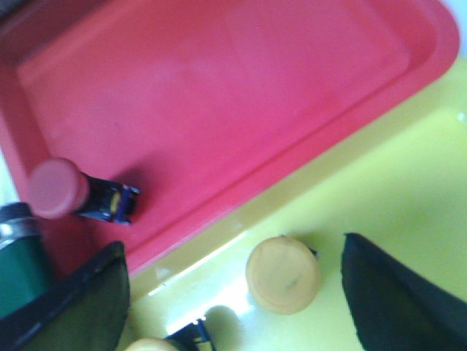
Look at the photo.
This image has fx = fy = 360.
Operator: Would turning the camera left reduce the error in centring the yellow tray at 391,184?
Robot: No
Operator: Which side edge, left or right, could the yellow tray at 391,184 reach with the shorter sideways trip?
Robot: Right
